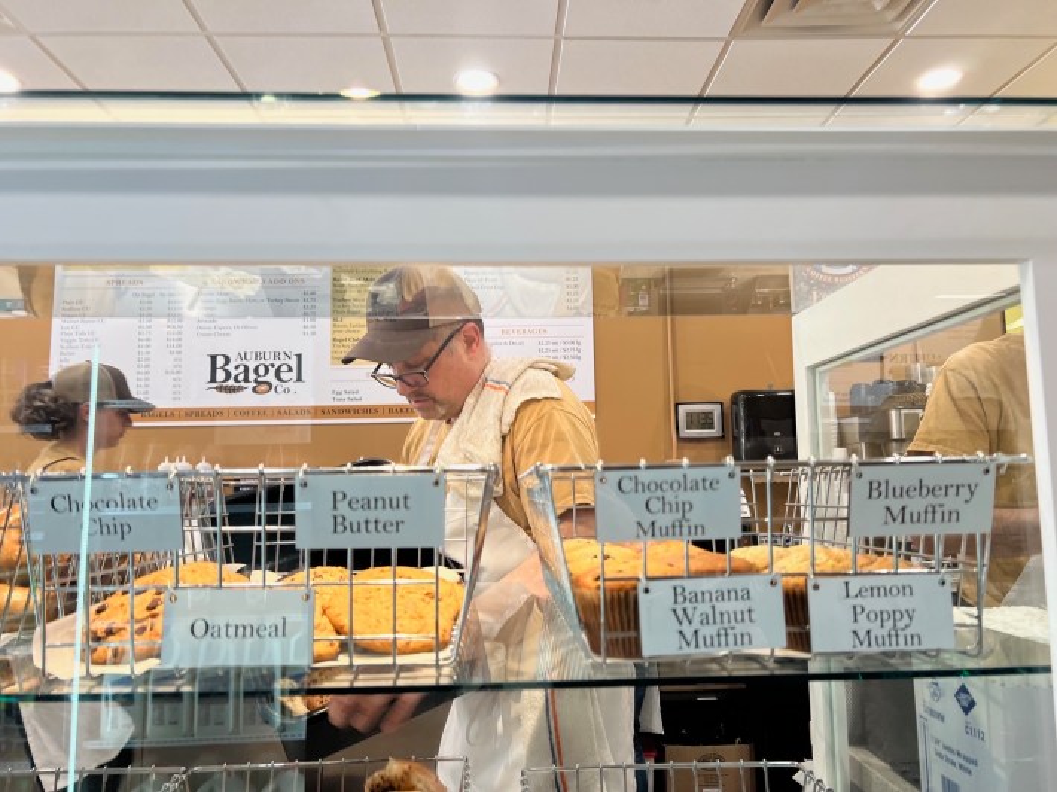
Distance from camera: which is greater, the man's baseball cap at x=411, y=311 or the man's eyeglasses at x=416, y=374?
The man's eyeglasses
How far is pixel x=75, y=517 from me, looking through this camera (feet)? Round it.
~5 feet
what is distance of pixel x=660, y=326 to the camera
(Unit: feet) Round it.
~6 feet
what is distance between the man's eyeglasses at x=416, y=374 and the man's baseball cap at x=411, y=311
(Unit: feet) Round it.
~1 foot
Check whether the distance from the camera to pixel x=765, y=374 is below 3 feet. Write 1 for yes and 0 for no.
0
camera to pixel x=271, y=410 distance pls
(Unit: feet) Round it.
~5 feet
